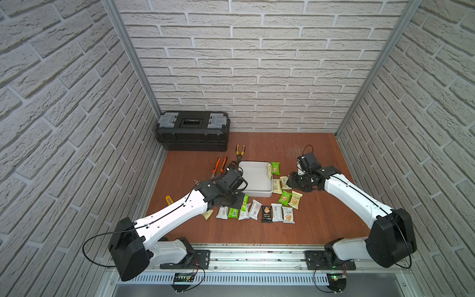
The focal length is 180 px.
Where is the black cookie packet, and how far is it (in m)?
(267, 211), 0.873 m
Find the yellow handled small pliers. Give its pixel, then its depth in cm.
(239, 157), 109.4 cm
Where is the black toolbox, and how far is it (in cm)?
(198, 131), 100.3 cm
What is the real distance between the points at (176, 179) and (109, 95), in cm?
50.8
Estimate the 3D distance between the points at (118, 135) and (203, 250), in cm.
62.0
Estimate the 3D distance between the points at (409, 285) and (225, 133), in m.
1.05
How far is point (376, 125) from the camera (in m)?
0.91
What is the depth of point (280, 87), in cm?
101.0
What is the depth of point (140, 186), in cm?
96.1
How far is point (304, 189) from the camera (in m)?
0.74
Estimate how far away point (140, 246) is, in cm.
39.2
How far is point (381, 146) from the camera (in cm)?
87.7
